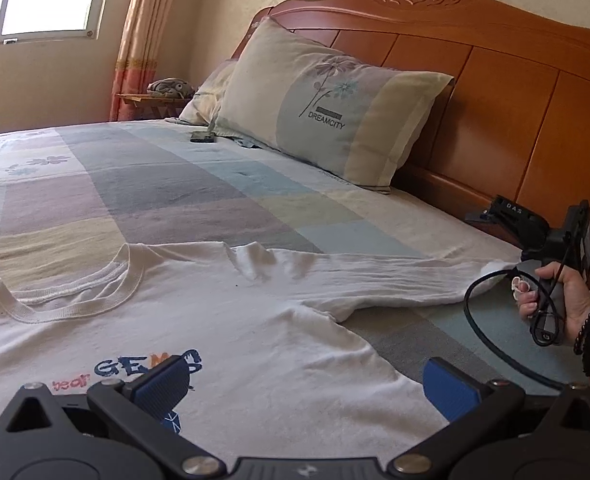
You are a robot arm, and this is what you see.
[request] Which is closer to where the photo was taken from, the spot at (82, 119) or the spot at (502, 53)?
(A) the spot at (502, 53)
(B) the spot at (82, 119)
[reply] (A) the spot at (502, 53)
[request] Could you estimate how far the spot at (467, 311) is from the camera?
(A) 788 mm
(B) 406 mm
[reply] (B) 406 mm
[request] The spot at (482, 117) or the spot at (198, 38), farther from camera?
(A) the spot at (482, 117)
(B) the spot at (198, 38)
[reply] (B) the spot at (198, 38)
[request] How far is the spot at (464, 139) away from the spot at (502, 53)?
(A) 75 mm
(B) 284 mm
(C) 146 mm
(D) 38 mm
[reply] (B) 284 mm
